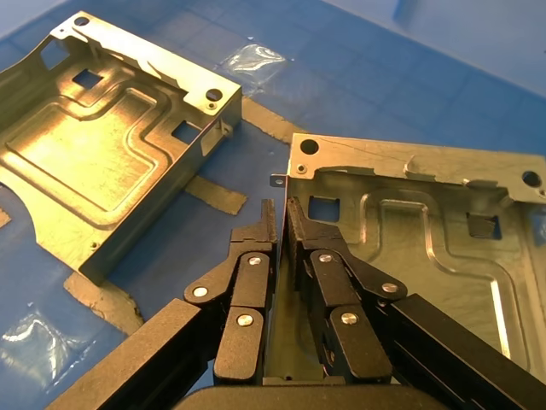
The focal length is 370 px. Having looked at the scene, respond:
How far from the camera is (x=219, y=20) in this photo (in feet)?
1.106

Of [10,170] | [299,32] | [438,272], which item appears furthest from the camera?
[299,32]

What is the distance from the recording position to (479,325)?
0.523 feet

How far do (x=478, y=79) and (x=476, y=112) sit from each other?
41mm

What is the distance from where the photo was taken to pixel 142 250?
0.224 metres

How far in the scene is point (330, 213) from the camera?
185 mm

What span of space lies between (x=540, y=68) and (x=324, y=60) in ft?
0.572

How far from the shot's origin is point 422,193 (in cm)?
18.6

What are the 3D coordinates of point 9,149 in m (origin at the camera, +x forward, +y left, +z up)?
(0.245, 0.178, 0.037)

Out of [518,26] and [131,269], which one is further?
[518,26]

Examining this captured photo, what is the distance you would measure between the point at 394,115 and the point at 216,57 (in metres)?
0.153

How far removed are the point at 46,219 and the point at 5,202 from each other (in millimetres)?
44

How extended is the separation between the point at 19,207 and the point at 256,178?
0.156m

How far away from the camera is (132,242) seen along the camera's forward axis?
22.2 cm

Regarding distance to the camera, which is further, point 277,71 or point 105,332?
point 277,71

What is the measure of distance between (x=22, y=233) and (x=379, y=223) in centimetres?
21.3

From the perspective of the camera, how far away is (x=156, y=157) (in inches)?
9.83

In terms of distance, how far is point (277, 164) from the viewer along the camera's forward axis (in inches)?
10.36

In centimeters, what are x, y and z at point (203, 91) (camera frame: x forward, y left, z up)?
(24.0, 4.5, 7.3)

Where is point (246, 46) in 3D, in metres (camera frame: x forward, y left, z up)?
(0.321, 0.023, 0.137)

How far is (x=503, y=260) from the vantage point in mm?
172

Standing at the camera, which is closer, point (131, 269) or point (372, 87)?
point (131, 269)

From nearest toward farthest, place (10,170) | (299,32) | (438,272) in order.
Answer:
(438,272), (10,170), (299,32)
